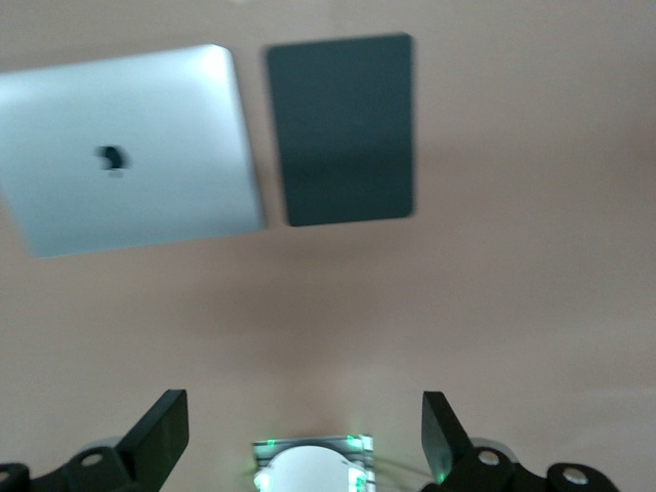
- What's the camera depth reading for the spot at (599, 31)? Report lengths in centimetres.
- 42 centimetres
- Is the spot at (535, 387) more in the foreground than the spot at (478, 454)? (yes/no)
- No
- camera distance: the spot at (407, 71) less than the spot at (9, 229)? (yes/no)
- Yes
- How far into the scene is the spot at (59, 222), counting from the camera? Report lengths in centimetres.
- 49 centimetres
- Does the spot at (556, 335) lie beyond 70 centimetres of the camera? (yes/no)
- No
